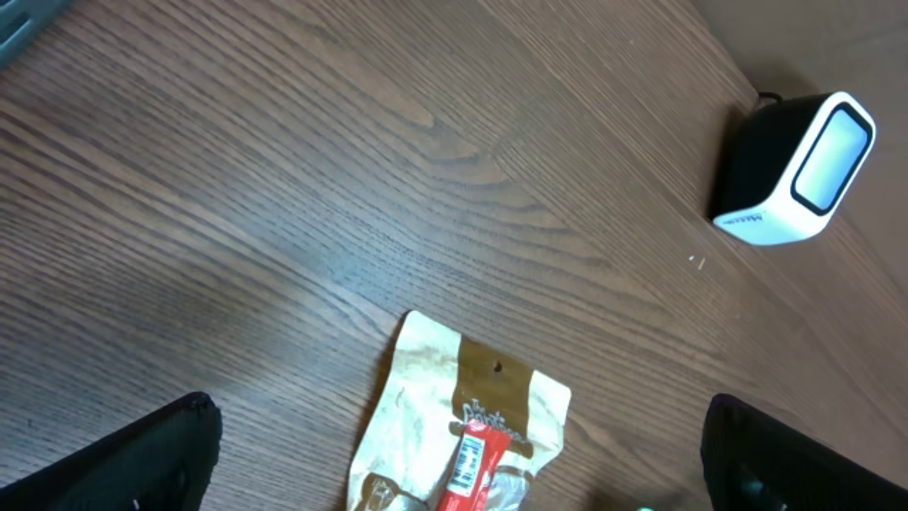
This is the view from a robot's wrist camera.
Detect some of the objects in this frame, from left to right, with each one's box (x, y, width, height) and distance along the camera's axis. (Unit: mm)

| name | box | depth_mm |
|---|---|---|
| white and brown bag | [348, 311, 222, 200] | 285 |
| red packet | [437, 420, 74, 91] | 279 |
| white and black clock | [714, 92, 161, 154] | 373 |

